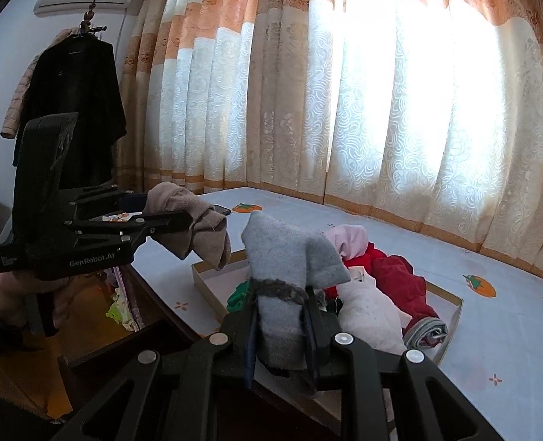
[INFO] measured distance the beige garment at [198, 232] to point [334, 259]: 0.13m
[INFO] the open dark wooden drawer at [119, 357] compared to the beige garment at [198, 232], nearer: the beige garment
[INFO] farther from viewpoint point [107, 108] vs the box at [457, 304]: point [107, 108]
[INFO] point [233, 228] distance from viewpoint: 0.53m
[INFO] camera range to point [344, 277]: 0.11m
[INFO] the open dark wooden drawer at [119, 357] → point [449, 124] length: 0.82m
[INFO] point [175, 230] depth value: 0.19m
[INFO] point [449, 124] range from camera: 0.43m
